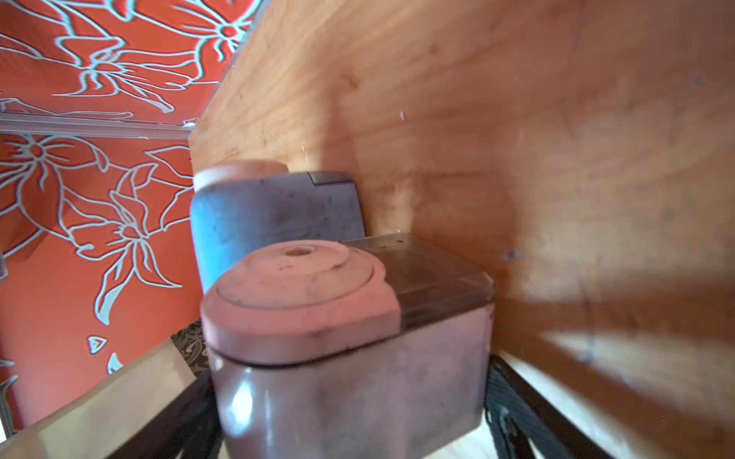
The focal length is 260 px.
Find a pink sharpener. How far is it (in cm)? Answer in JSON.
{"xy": [346, 318], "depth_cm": 6.3}
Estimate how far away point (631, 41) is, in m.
0.06
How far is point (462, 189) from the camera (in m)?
0.10
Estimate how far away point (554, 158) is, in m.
0.08
